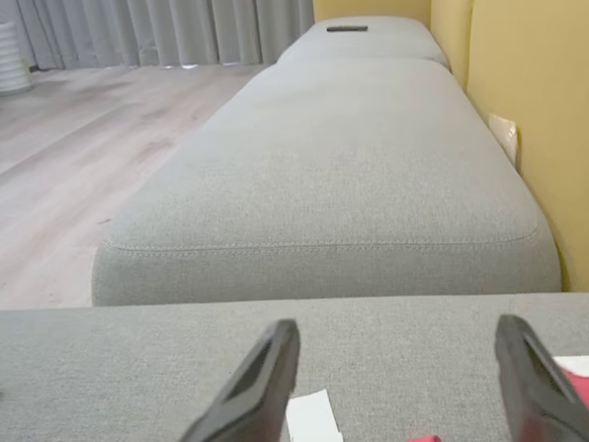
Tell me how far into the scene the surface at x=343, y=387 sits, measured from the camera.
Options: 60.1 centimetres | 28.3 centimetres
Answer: 28.3 centimetres
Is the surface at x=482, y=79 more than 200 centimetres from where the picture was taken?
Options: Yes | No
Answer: No
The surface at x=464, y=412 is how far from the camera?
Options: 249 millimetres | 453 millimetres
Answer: 249 millimetres
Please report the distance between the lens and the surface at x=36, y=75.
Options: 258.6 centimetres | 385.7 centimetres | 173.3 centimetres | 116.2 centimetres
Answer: 385.7 centimetres
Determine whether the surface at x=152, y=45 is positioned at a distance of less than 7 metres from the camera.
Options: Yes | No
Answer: Yes
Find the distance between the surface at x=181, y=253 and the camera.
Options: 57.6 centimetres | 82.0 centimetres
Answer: 57.6 centimetres
